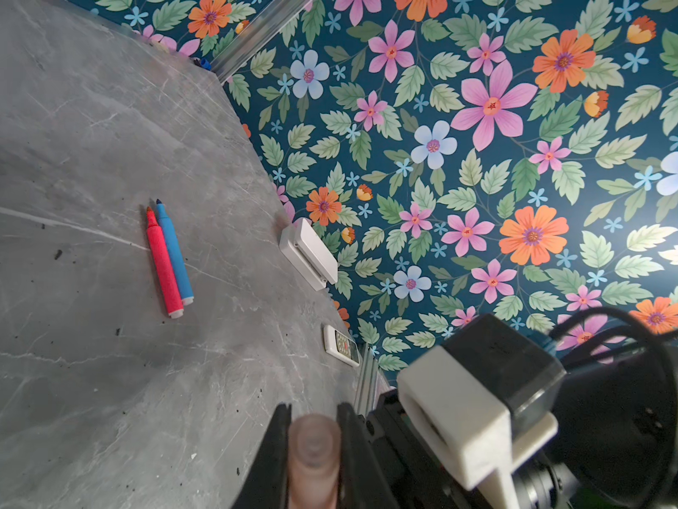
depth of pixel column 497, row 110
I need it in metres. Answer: 0.577 metres
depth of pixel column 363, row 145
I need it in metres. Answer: 0.643 metres
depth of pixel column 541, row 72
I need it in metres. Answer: 0.548 metres
